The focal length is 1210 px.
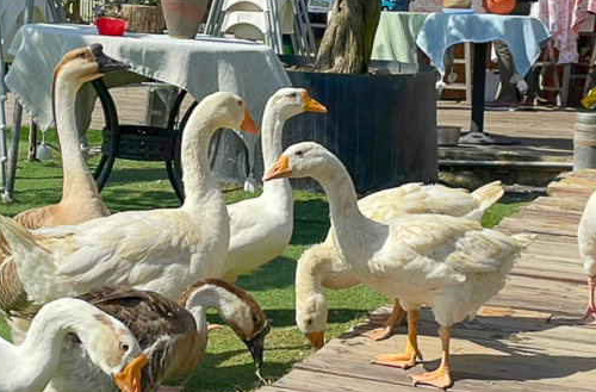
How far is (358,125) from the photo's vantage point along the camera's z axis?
7.34m

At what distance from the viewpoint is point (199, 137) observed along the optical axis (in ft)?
15.2

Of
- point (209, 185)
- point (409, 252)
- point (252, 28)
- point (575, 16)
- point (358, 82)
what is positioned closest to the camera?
point (409, 252)

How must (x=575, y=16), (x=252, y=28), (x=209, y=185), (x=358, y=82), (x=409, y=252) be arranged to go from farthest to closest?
(x=575, y=16), (x=252, y=28), (x=358, y=82), (x=209, y=185), (x=409, y=252)

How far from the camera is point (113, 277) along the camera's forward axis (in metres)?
3.93

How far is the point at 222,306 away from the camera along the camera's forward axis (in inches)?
155

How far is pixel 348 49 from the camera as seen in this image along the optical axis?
7.78 meters

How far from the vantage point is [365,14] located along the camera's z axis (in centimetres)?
783

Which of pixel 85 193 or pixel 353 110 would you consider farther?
pixel 353 110

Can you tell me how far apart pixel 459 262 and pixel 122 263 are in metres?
1.11

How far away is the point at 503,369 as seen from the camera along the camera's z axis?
3.73 metres

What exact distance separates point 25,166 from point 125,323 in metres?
5.38

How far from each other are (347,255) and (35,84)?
10.4 ft

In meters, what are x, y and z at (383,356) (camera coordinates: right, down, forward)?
(0.26, 0.50, 3.76)

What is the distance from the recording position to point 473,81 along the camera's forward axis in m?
9.38

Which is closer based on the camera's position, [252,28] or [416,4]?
[252,28]

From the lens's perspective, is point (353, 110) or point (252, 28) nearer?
point (353, 110)

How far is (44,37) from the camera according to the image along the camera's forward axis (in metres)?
6.37

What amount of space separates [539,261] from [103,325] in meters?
2.64

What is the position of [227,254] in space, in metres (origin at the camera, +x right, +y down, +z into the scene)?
(-0.25, 0.21, 4.31)

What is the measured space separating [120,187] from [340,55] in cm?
167

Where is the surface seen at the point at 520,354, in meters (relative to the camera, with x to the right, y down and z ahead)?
(0.71, 0.51, 3.89)

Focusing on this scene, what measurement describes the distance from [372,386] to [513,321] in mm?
965
